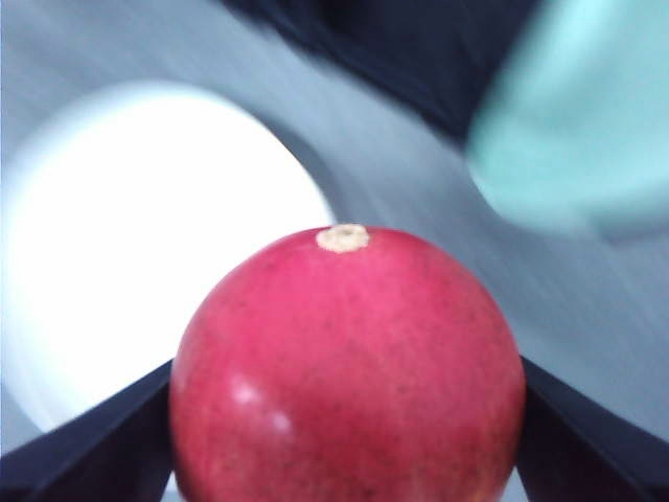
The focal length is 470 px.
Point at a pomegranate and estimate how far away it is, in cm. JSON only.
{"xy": [347, 370], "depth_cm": 7.3}
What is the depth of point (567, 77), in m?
0.23
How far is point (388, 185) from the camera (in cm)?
27.1
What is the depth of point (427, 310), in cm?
8.2
